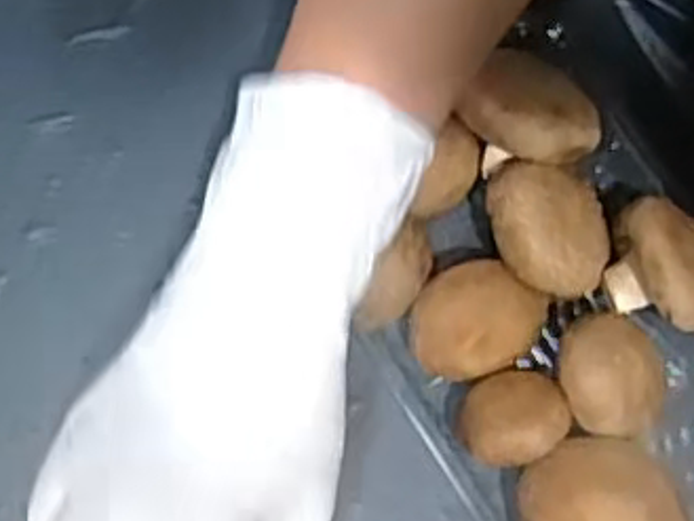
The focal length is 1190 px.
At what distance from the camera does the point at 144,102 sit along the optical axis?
448mm

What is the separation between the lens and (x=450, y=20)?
339 millimetres

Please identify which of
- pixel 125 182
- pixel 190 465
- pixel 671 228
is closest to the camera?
pixel 190 465

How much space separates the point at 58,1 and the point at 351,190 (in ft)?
0.58

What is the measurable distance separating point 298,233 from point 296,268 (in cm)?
1.0

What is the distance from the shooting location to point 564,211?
1.309 feet

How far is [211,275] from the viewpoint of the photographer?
340 mm

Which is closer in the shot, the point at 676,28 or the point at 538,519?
the point at 538,519

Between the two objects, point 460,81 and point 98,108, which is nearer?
point 460,81

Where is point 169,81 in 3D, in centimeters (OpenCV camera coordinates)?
(-6.7, -6.8, 44.9)

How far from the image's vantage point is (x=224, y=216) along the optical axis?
13.46 inches

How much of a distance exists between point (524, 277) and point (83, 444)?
158mm

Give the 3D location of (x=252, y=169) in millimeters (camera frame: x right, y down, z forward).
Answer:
(-27, -26, 338)

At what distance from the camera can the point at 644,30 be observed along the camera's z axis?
1.499ft

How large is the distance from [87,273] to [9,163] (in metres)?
0.05

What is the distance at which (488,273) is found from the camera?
409mm

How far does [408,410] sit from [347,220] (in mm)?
112

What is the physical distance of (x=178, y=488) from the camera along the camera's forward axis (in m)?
0.33

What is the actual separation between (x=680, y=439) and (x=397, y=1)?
195 millimetres

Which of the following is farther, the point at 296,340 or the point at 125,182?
the point at 125,182

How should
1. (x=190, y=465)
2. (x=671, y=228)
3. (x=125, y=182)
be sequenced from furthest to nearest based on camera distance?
(x=125, y=182)
(x=671, y=228)
(x=190, y=465)

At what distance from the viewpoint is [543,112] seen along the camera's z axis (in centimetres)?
40.4

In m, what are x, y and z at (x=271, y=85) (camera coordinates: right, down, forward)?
(-0.022, -0.050, 0.336)
